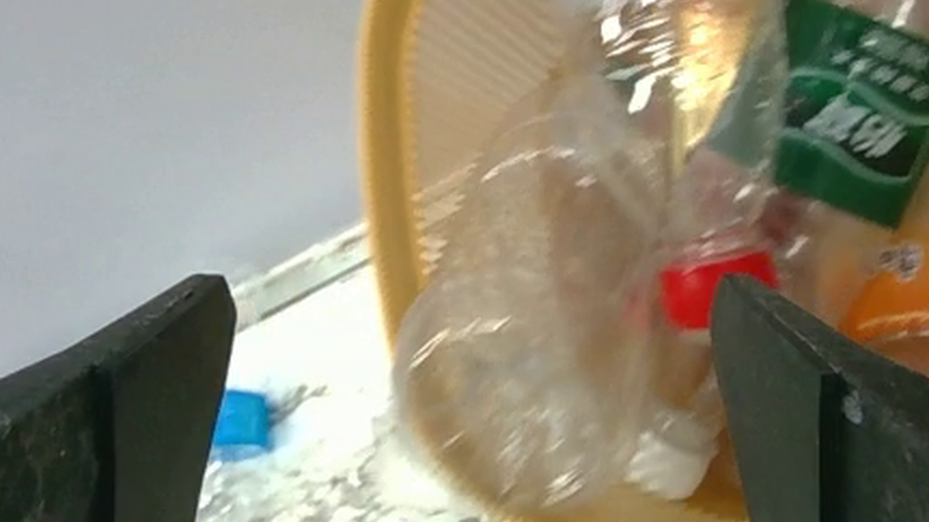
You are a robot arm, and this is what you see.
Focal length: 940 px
If you scanned the image starting at its right edge, which would you reach last, the red cap seen at (688, 277) or the green label seen at (874, 80)? The red cap
If the red cap seen at (688, 277) drifted to the left in the image and the green label seen at (874, 80) didn't move, would the two get closer horizontally? No
